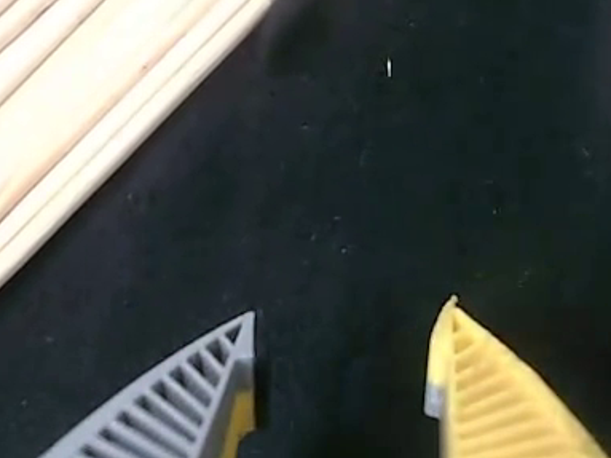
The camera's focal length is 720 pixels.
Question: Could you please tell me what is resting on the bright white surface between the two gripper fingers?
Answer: The surface between the fingers is actually black, and only small specks are visible on it.

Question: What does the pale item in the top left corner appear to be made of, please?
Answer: Light-coloured wood

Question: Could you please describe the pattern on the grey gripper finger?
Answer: It has a row of slanted ribs with open gaps between them.

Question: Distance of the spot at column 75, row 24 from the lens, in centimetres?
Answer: ~17.9 centimetres

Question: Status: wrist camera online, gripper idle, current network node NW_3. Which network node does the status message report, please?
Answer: The status message reports network node NW_3.

